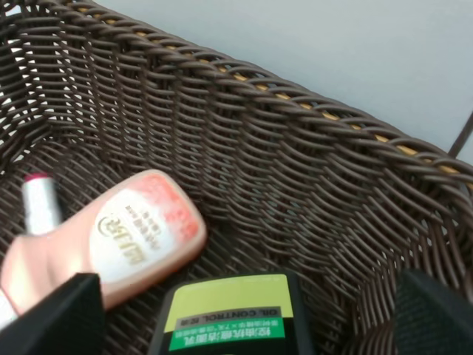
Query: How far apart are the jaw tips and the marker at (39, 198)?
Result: 0.186 meters
